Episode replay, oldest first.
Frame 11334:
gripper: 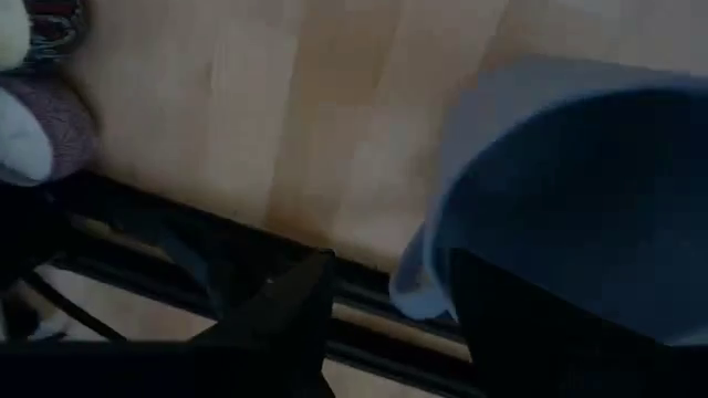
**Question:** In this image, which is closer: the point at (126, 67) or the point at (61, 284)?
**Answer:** point at (126, 67)

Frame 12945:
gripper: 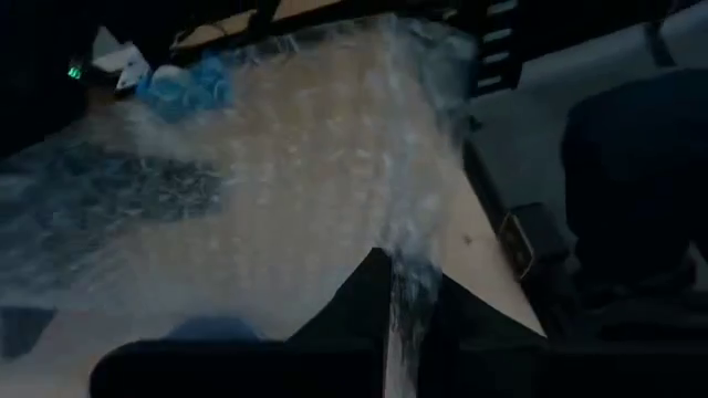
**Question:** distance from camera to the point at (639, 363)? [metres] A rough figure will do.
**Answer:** 0.03

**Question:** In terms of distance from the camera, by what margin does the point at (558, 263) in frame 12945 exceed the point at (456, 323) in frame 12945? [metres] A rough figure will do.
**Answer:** 0.19

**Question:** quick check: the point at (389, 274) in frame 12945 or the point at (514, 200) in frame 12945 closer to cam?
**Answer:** point at (389, 274) in frame 12945

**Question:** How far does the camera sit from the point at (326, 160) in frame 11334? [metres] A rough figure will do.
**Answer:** 0.20

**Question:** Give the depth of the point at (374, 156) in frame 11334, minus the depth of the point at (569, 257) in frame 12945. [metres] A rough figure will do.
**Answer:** -0.06

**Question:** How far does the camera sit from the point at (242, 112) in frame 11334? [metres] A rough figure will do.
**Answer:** 0.19

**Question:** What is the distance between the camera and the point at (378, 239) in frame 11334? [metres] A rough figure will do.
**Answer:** 0.22

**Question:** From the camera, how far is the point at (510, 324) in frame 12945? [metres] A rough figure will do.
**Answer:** 0.06

